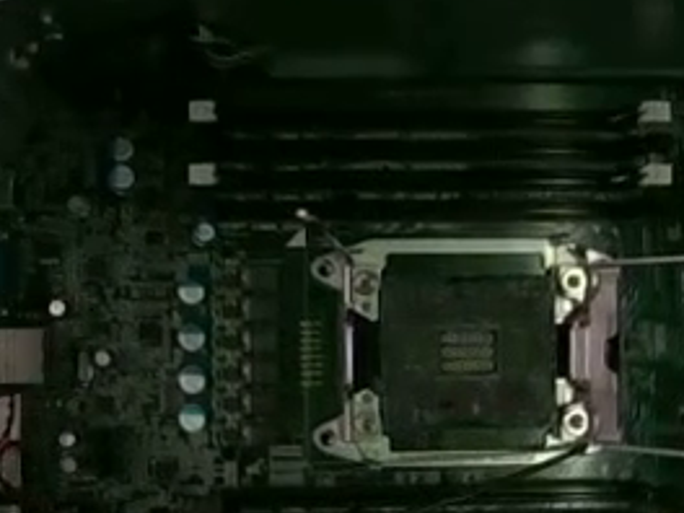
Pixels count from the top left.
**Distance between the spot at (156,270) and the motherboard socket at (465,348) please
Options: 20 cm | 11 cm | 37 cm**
11 cm

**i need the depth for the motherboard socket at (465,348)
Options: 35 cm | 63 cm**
35 cm

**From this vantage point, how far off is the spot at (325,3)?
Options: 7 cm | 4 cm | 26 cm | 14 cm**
26 cm

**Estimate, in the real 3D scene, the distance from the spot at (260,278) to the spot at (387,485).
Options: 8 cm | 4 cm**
8 cm

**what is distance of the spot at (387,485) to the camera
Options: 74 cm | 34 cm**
34 cm

